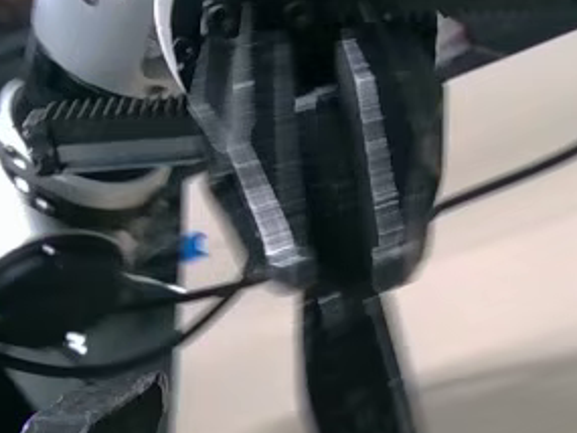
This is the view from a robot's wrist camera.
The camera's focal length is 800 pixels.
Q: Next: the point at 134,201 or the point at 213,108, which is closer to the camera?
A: The point at 213,108.
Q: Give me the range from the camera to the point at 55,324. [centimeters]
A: 34.1 centimetres.
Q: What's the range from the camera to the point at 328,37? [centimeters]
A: 15.2 centimetres.
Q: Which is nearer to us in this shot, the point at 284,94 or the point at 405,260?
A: The point at 405,260.
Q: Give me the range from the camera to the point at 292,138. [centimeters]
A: 12.4 centimetres.
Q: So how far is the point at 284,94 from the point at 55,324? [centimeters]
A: 23.7 centimetres.
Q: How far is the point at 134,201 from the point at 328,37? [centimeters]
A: 21.7 centimetres.
